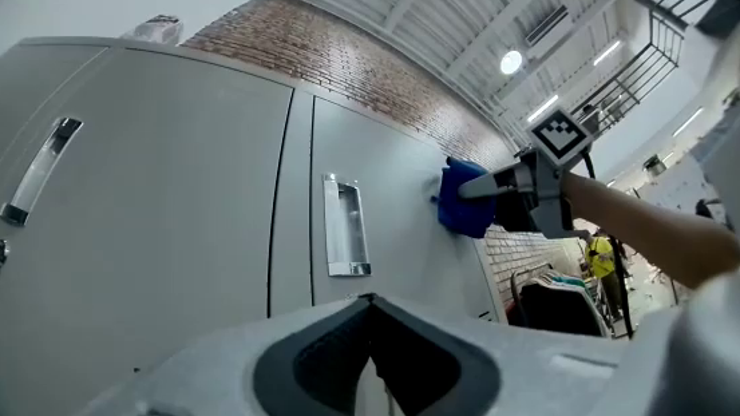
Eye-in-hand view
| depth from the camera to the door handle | 19cm |
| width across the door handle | 4cm |
